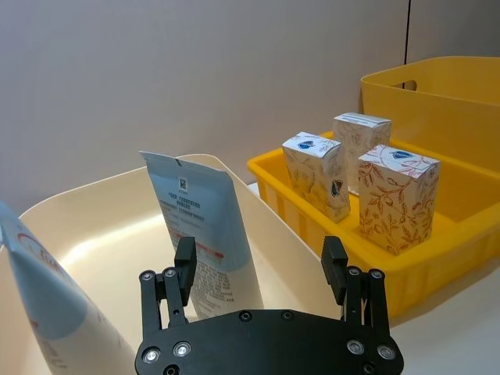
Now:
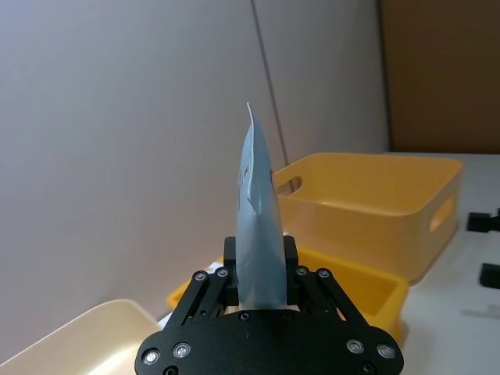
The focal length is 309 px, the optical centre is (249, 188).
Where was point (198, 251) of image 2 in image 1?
[285, 133]
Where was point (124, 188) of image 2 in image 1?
[225, 42]
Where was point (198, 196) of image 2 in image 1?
[296, 72]
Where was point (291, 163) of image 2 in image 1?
[409, 63]
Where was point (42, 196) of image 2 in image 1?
[149, 29]
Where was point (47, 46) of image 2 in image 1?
out of view
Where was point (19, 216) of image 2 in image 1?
[128, 44]
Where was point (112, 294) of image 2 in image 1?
[197, 148]
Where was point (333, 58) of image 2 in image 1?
out of view
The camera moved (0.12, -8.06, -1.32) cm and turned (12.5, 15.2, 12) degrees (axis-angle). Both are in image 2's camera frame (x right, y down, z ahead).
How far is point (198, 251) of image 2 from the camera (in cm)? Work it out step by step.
In image 1: (285, 133)
Lens distortion: small
Without the rotation = (285, 133) rotated by (-12.5, -15.2, -12) degrees = (198, 203)
Disparity in y = 203 − 251 = -48 px
Pixels from centre = 203 − 188 = 15 px
Depth = (focal length × move down − pixels from centre × move ahead) / disparity = (309 × (-8.06) − 15 × (-1.32)) / (-48) = (-2490.54 − (-19.8)) / (-48) = -2470.74 / (-48) = 51.5 cm
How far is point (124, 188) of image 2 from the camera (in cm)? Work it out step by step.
In image 1: (225, 42)
Lens distortion: small
Without the rotation = (225, 42) rotated by (-12.5, -15.2, -12) degrees = (121, 127)
Disparity in y = 127 − 188 = -61 px
Pixels from centre = 127 − 188 = -61 px
Depth = (focal length × move down − pixels from centre × move ahead) / disparity = (309 × (-8.06) − (-61) × (-1.32)) / (-61) = (-2490.54 − 80.52) / (-61) = -2571.06 / (-61) = 42.1 cm
